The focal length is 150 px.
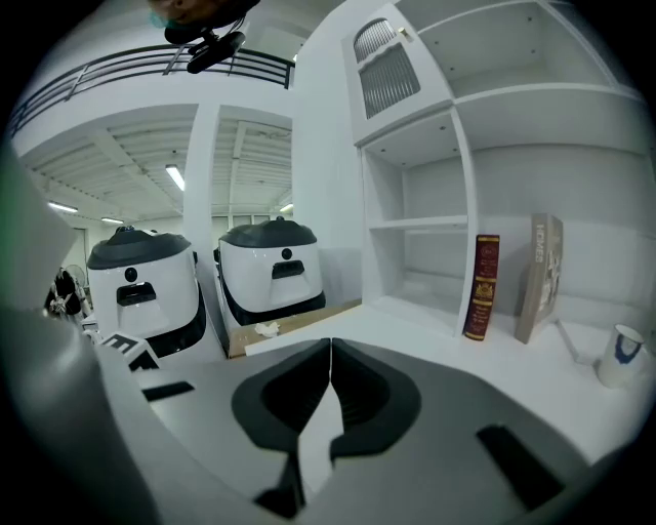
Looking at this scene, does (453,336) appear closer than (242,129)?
Yes

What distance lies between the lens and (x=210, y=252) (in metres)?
1.139

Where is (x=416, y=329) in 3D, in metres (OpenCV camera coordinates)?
(0.207, 0.164, 0.331)

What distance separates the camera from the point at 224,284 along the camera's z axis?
0.712 metres

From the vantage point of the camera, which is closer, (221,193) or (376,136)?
(376,136)

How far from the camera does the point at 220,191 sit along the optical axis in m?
3.578

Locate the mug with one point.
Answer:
(621,353)

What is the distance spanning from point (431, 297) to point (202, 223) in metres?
1.622

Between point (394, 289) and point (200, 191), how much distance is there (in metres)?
1.604

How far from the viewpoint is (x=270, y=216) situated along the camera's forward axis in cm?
540.1

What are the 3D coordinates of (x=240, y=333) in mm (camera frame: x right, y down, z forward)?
(-312, 246, 461)

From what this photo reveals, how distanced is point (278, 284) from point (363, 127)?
71.1 cm

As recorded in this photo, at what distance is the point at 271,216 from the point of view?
540.4 centimetres

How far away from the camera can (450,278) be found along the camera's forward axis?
466 mm

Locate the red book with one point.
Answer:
[480,287]

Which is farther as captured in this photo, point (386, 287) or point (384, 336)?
point (386, 287)

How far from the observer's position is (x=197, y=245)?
3.518 feet

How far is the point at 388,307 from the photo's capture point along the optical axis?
17.97 inches

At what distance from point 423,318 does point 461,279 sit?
223 mm
